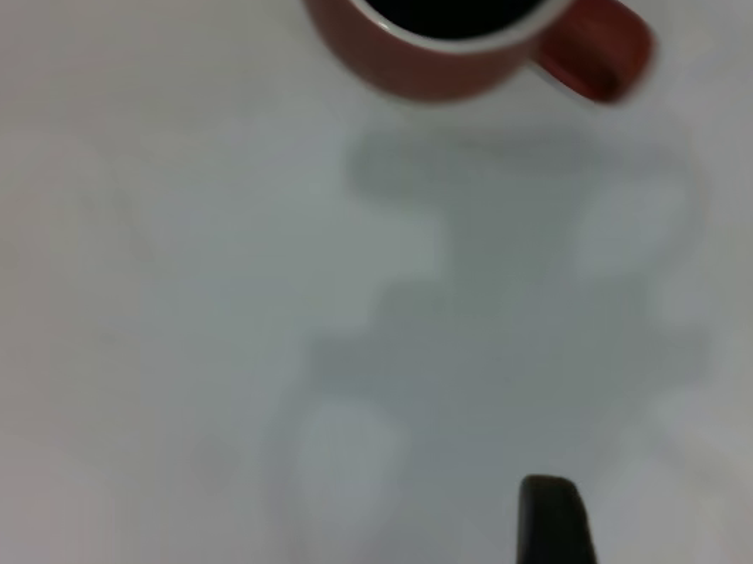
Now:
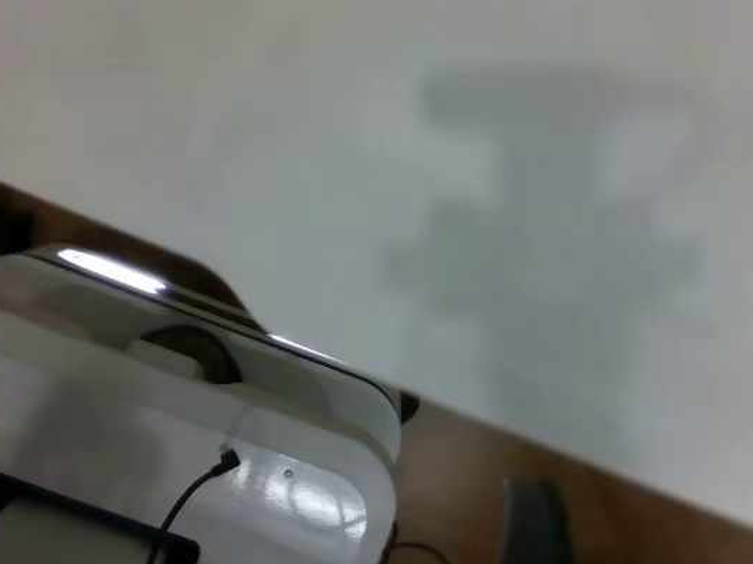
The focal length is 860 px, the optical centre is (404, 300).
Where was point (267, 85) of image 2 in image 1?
out of view
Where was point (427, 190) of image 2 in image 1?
[95, 344]
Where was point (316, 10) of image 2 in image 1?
out of view
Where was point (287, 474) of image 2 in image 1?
out of view
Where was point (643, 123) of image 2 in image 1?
[396, 329]
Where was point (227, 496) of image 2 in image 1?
out of view
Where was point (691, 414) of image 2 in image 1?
out of view
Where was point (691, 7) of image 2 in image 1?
[484, 205]
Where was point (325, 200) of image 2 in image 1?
out of view
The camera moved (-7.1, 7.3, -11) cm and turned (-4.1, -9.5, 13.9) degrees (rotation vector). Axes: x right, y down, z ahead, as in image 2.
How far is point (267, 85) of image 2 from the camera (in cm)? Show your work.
In image 1: out of view, so can't triangulate
Estimated depth ≈ 45.4 cm
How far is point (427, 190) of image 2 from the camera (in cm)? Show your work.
In image 1: (95, 344)
Lens distortion: small
Without the rotation = (95, 344) rotated by (4.1, 9.5, -13.9) degrees = (259, 335)
Parallax in x = 259 - 427 = -168 px
Pixels from centre = 259 - 404 = -145 px
Depth = (focal length · move right - pixels from centre · move ahead) / parallax = (860 · (-7.1) - (-145) · (-11)) / (-168) = (-6106 - 1595) / (-168) = -7701 / (-168) = 45.8 cm
